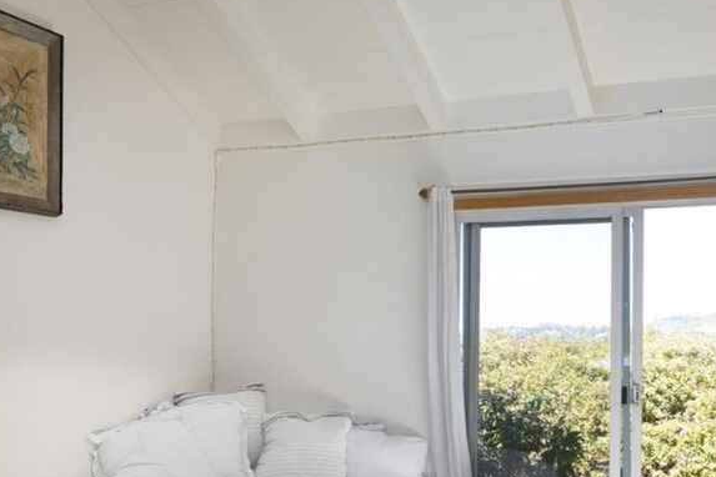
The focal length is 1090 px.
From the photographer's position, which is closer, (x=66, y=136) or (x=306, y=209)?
(x=66, y=136)

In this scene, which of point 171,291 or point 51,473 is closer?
point 51,473

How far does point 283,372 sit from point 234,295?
21.8 inches

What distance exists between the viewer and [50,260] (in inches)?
201

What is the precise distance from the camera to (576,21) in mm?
5131

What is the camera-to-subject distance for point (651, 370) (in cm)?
560

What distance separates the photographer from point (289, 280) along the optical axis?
628cm

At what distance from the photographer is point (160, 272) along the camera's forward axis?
5.94m

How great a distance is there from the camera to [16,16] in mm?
4917

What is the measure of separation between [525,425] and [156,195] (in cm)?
234

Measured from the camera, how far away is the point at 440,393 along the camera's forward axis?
581 centimetres

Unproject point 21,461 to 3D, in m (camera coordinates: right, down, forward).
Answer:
(-1.52, 1.01, 4.83)

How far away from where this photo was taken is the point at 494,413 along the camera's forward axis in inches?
232

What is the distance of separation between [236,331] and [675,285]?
2.46 meters

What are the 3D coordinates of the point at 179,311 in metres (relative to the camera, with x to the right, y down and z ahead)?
(-1.01, 0.41, 6.11)

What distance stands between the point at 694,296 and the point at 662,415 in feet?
2.03

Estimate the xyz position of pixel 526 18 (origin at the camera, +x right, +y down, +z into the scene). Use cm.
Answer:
(79, -103, 520)

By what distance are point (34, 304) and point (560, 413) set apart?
2.74 meters

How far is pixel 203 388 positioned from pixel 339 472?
1.13m

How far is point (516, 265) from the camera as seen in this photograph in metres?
5.89
